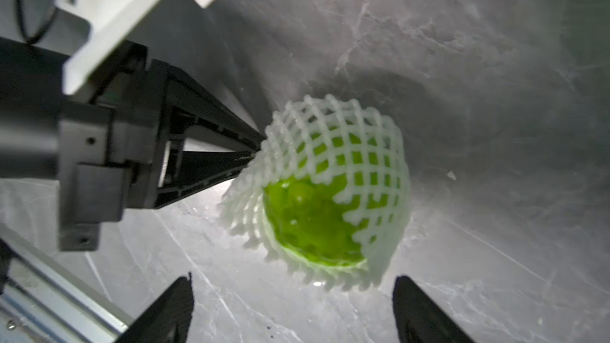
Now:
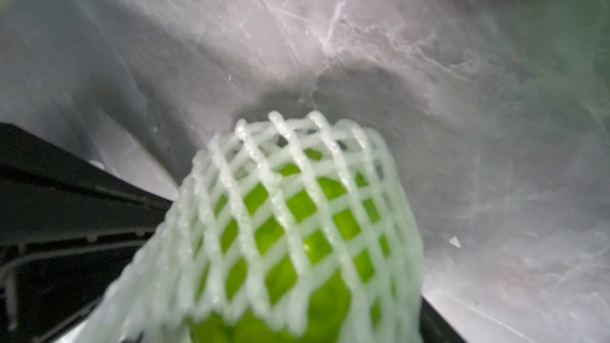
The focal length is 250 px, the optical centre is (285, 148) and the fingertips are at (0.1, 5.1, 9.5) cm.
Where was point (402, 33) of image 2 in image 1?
[409, 21]
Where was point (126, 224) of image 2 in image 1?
[236, 126]
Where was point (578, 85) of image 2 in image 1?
[548, 54]
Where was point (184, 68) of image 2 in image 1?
[263, 49]
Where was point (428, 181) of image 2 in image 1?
[429, 127]
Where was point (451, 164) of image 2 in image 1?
[447, 114]
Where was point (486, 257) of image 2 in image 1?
[478, 189]
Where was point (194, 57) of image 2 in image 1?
[270, 42]
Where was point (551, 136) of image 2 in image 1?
[528, 93]
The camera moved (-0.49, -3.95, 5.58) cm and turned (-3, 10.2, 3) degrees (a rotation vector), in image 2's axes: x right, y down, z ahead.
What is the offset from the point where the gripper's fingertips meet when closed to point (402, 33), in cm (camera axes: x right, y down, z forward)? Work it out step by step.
Match in image 1: (409, 21)
Lens distortion: small
Corrected for the turn = (409, 21) rotated by (3, -10.2, -3) degrees = (353, 8)
Disparity in x = 353 - 402 = -49 px
Pixels from centre = 353 - 285 = 68 px
Depth = (focal length * move right - pixels from centre * move ahead) / disparity = (250 * (-0.49) - 68 * 5.58) / (-49) = (-122.5 - 379.44) / (-49) = -501.94 / (-49) = 10.2 cm
Right of the camera: about 4.8 cm
Down from the camera: about -4.4 cm
Offset = (right, down, depth) - fingertips = (4.8, -4.4, 10.2) - (0.1, 5.1, 9.5) = (4.7, -9.5, 0.7) cm
If I closed now, would that point be between the fingertips? no
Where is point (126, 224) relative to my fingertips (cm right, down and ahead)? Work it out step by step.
Match in image 1: (236, 126)
Lens distortion: small
Corrected for the turn = (236, 126) rotated by (3, -10.2, -3) degrees = (186, 115)
Disparity in y = 115 - 224 = -109 px
Pixels from centre = 115 - 148 = -33 px
Depth = (focal length * move down - pixels from centre * move ahead) / disparity = (250 * (-3.95) - (-33) * 5.58) / (-109) = (-987.5 - (-184.14)) / (-109) = -803.36 / (-109) = 7.4 cm
Right of the camera = (x - centre x) * depth / focal length = (126 - 285) * 7.4 / 250 = -4.7 cm
Down from the camera = (y - centre y) * depth / focal length = (224 - 148) * 7.4 / 250 = 2.2 cm
Offset = (right, down, depth) - fingertips = (-4.7, 2.2, 7.4) - (0.1, 5.1, 9.5) = (-4.8, -2.9, -2.1) cm
If I closed now, would that point be between the fingertips? no
